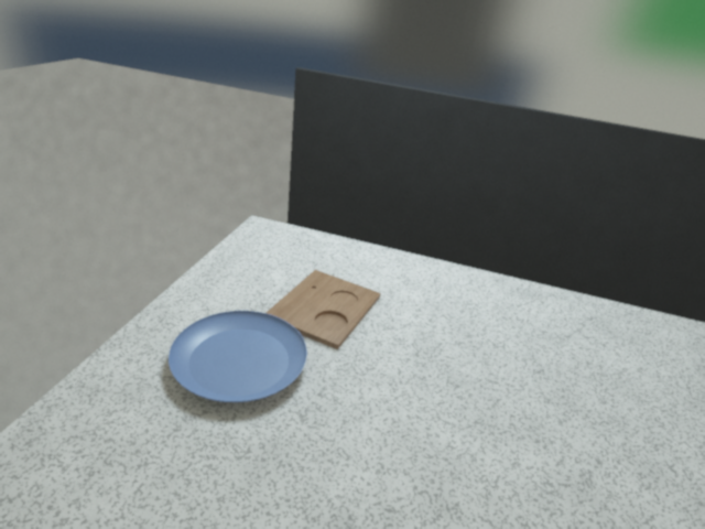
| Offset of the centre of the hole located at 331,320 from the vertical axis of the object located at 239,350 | 161 mm |
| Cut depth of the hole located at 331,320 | 8 mm |
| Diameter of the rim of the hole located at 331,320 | 53 mm |
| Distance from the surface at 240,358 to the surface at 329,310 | 175 mm |
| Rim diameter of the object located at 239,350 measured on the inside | 184 mm |
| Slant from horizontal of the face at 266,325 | 28 degrees |
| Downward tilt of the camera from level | 31 degrees |
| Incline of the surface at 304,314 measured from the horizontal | 0 degrees |
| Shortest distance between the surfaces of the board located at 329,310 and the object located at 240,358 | 11 mm |
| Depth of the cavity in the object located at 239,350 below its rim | 17 mm |
